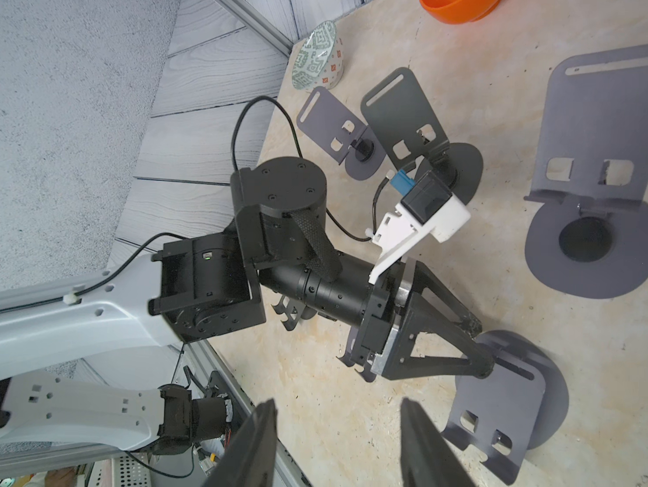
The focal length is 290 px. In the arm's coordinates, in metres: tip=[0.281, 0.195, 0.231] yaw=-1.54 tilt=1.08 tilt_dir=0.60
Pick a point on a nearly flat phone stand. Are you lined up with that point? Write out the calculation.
Nearly flat phone stand: at (511, 398)
Spot straight below the gripper: (524, 385)
Offset right in the picture ≈ -0.011 m
Offset up in the picture ≈ -0.010 m
Picture right, in the arm's axes = (cos(yaw), sin(yaw)) = (cos(-1.54), sin(-1.54)) = (0.031, -1.000)
Picture up, in the arm's axes = (-sin(yaw), cos(yaw)) = (1.000, 0.031)
Move = offset right * picture right + offset up * picture up = -0.011 * (0.031, -1.000) + (-0.010) * (1.000, 0.031) = (-0.010, 0.011) m
New position = tip + move = (0.281, 0.195) + (-0.010, 0.011) = (0.271, 0.206) m
Distance to move = sqrt((-0.010)^2 + 0.011^2) = 0.015 m
Lined up (within 0.02 m)? 0.015 < 0.02, so yes
